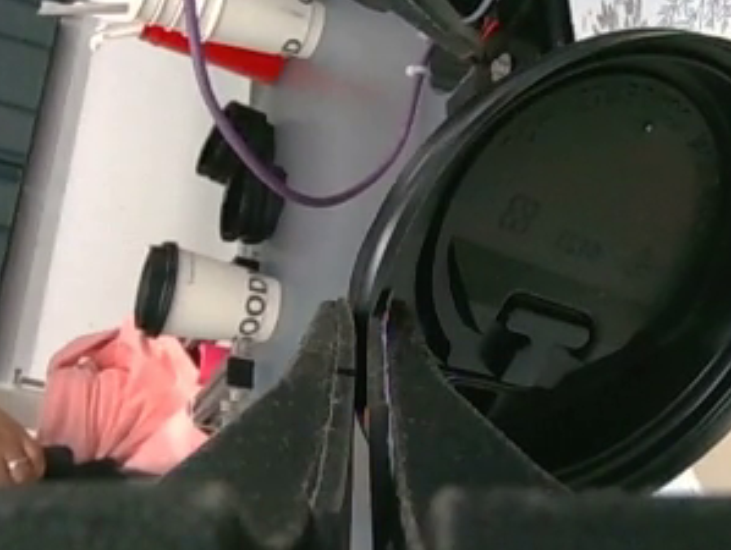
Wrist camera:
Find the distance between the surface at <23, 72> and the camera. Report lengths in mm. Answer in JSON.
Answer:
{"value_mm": 2600}
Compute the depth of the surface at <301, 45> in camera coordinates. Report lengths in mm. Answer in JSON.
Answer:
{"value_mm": 973}
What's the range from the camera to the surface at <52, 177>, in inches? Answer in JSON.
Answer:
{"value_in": 99.0}
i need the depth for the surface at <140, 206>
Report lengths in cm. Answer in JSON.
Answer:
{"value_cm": 258.0}
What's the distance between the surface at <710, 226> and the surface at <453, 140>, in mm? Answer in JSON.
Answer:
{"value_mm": 61}
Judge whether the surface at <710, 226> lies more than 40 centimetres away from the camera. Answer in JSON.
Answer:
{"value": false}
